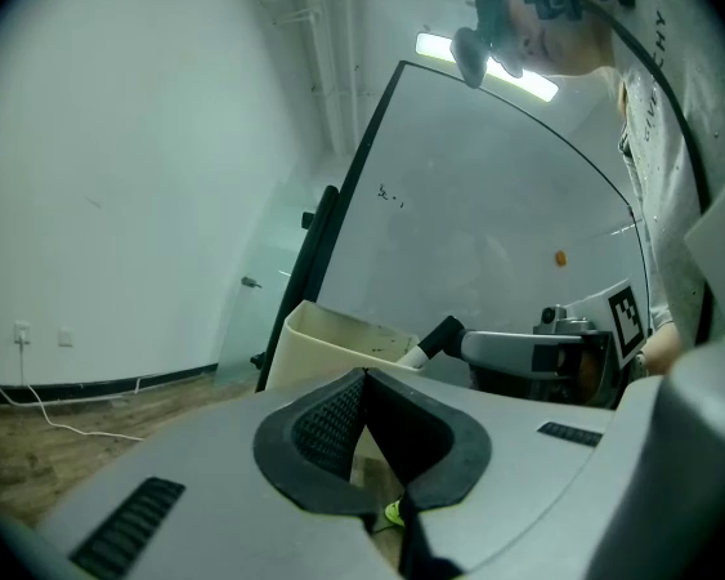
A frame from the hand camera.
Q: Give a pixel on the tray, and its distance along the optical axis in metres.
A: (326, 333), 0.197 metres
Q: What's nearer the camera in this picture, the surface at (375, 201) or the surface at (184, 297)? Tell me briefly.
A: Pretty sure it's the surface at (375, 201).
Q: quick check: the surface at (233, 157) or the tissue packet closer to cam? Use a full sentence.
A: I can't answer that: there isn't a tissue packet in the photo.
